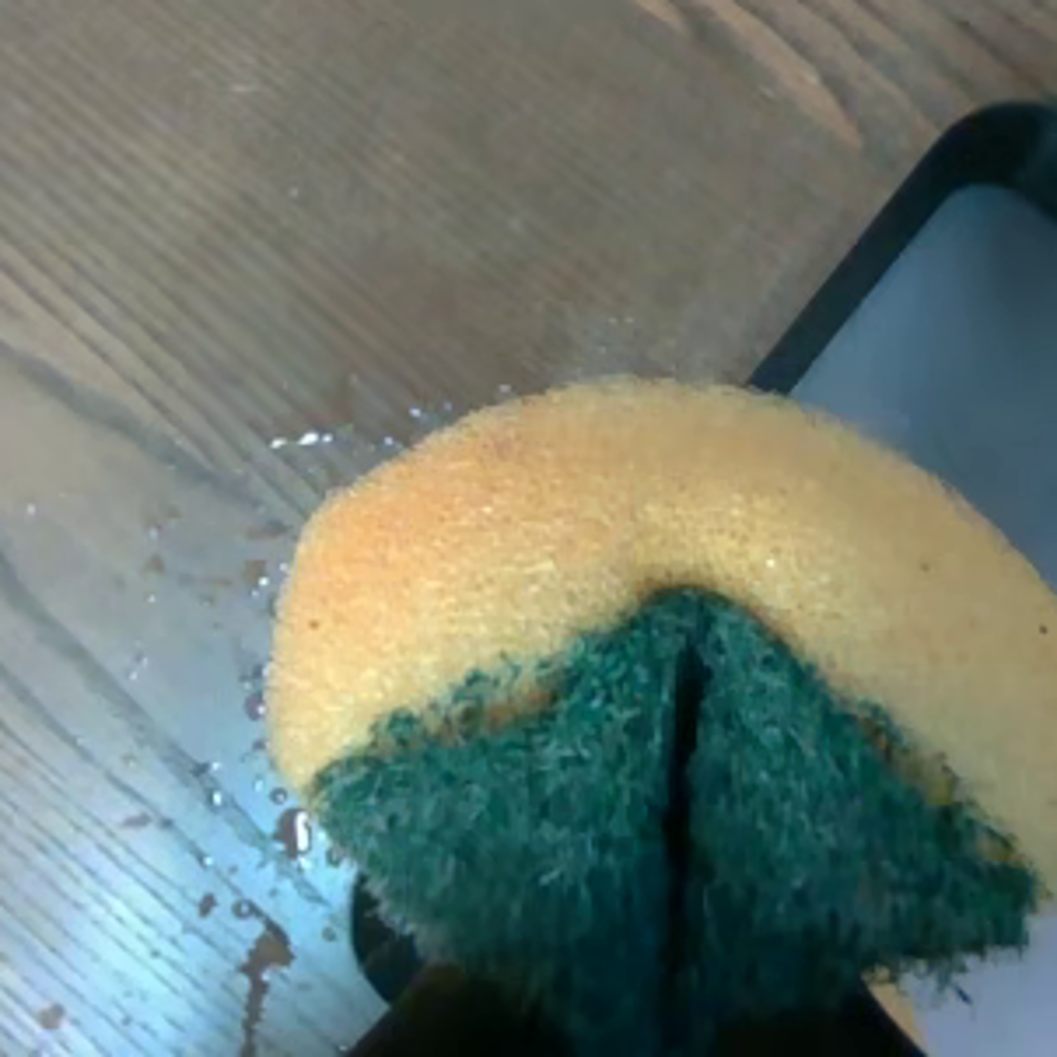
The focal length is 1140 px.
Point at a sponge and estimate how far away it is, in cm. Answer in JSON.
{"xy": [684, 722], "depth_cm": 7.1}
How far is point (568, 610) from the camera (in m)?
0.076
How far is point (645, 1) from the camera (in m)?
0.329
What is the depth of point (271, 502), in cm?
32.4
